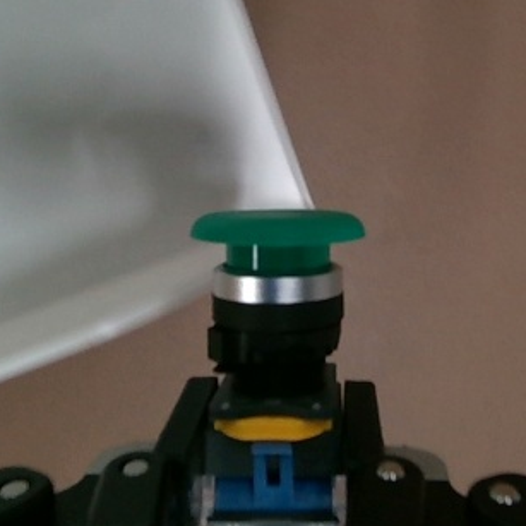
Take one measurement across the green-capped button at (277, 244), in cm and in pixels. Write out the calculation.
True size ≈ 1.4 cm
Edges: (277, 209), (277, 274)
Size in the image = 274 - 209 = 65 px
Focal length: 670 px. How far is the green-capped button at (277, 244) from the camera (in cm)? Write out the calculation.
Depth = focal length * true size / size in the image = 670 * 1.4 / 65 = 14.4 cm
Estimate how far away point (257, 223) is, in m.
0.14
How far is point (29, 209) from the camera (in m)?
0.28
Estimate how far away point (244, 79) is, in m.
0.29
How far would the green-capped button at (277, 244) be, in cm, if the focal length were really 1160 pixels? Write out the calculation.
Depth = focal length * true size / size in the image = 1160 * 1.4 / 65 = 25.0 cm
